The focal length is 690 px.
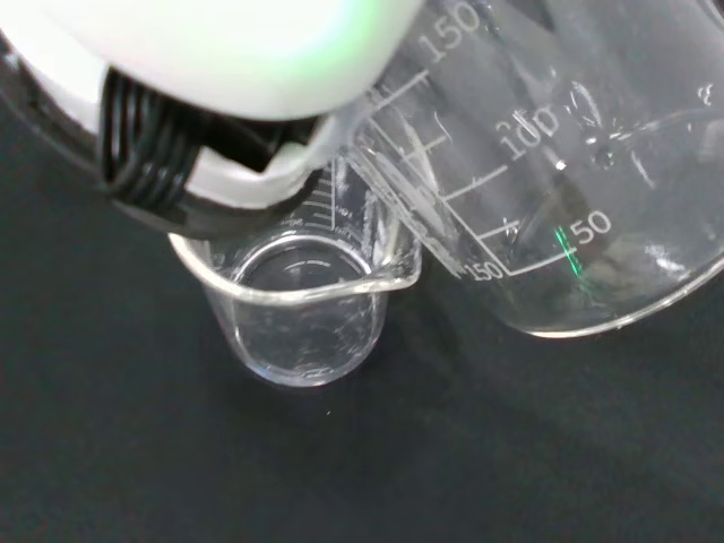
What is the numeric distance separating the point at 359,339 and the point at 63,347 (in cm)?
11.5

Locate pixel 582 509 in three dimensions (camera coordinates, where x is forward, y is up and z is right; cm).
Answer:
(25.5, -8.7, 7.9)

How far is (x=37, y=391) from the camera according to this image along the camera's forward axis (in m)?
0.264

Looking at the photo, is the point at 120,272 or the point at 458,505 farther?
the point at 120,272

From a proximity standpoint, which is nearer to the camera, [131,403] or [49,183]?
[131,403]

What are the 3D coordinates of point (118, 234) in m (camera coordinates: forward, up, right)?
(0.291, 0.016, -0.103)

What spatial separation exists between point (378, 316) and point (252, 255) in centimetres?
6.0

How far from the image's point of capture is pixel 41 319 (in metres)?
0.275

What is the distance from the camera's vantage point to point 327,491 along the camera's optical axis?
0.254 meters

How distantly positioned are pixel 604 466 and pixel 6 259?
24.9 centimetres

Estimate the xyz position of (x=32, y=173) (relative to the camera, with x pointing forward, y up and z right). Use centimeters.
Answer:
(30.0, 4.3, -14.3)

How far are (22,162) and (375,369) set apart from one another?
178mm

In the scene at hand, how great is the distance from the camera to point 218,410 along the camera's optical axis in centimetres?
26.4

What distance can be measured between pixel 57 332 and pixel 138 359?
3.4 cm

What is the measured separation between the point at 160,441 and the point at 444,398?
108 millimetres

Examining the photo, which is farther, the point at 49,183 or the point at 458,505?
the point at 49,183

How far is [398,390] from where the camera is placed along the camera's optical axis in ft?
0.884

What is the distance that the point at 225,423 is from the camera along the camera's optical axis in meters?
0.262

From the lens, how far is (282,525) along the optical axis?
0.248 meters

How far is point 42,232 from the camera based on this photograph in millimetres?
290

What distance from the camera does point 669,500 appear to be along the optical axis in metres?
0.257
